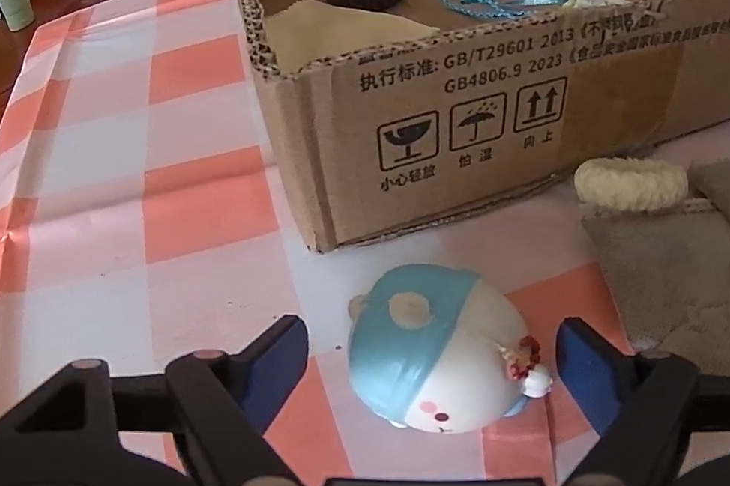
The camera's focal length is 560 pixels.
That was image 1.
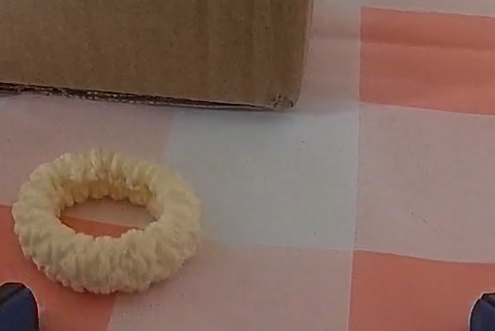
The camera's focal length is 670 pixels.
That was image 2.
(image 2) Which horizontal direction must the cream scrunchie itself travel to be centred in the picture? Right
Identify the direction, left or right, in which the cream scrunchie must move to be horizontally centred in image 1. Left
